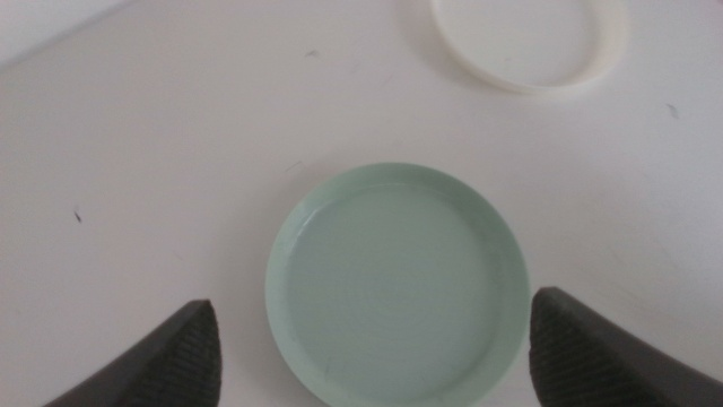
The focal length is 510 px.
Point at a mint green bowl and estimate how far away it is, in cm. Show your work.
Position in the image: (398, 286)
Opposite edges: (266, 284), (528, 284)
Span in the image = 528 - 266 = 262 px
Actual span ~ 18.8 cm
Depth = focal length * actual span / span in the image = 510 * 18.8 / 262 = 36.6 cm
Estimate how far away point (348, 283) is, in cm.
37.8
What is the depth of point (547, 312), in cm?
10.7
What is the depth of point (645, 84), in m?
0.496
